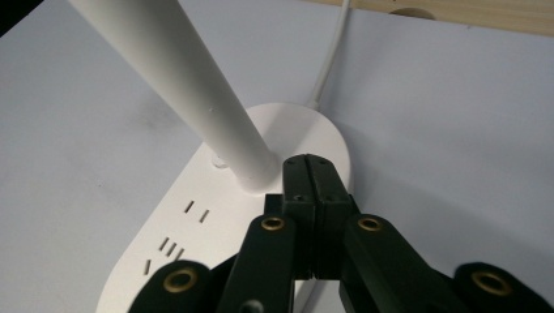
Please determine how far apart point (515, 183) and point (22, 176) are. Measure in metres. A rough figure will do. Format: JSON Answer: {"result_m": 0.39}
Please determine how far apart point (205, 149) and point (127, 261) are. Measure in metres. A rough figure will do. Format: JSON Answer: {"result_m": 0.08}
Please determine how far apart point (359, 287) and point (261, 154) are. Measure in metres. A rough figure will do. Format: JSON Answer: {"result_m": 0.08}
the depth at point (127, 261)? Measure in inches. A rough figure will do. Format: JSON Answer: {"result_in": 6}
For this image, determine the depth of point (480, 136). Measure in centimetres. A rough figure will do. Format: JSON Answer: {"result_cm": 16}
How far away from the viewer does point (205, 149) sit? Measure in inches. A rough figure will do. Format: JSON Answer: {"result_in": 7}
